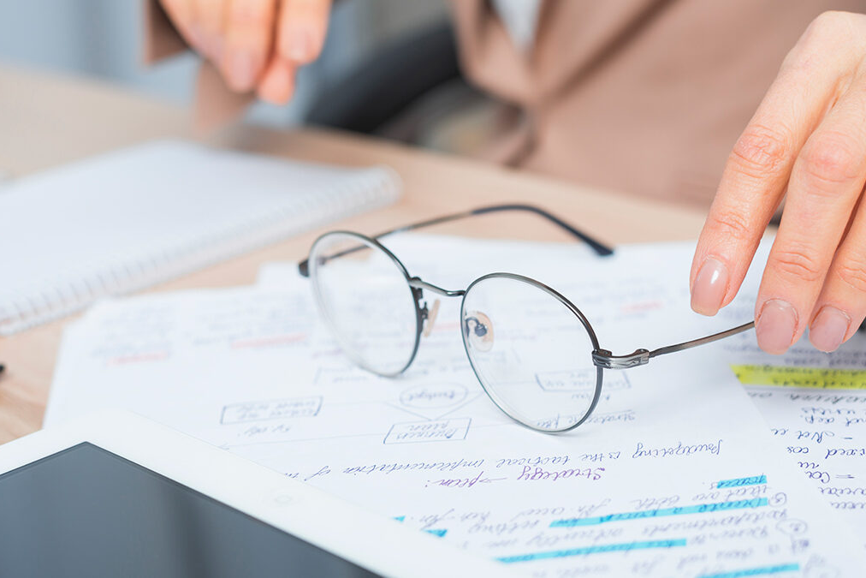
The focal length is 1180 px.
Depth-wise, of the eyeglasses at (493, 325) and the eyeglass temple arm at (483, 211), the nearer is the eyeglasses.
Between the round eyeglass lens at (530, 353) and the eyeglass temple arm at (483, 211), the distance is 0.11 m.
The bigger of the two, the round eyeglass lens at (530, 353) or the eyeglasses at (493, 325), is the eyeglasses.
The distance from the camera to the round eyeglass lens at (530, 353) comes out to 0.37 m.
